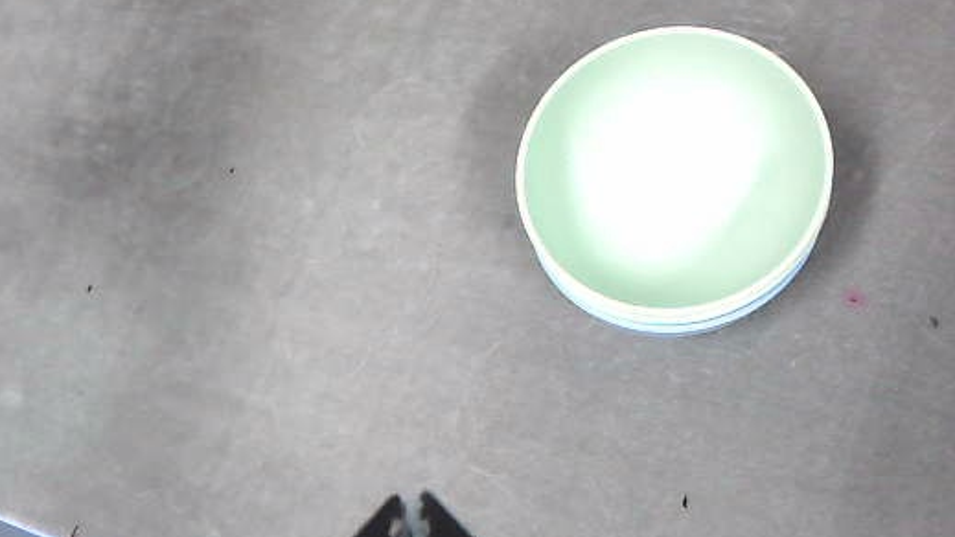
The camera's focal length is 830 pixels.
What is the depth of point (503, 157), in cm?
49.4
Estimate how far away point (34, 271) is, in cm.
55.9
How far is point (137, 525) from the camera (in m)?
0.485
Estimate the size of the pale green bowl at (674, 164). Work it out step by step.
Real span ~ 13.5 cm
Edge pixels: (520, 153), (827, 204)
Span in pixels = sqrt((827 - 520)**2 + (204 - 153)**2) = 311 px
